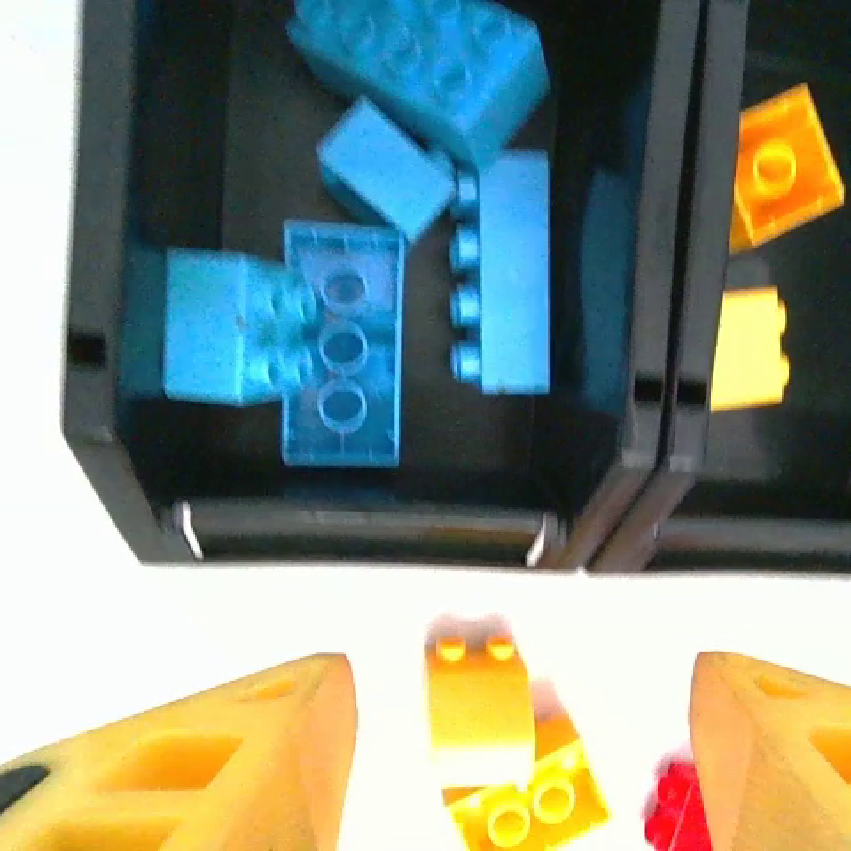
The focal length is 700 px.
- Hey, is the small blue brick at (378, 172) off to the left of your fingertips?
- yes
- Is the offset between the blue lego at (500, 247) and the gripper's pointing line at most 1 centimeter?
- no
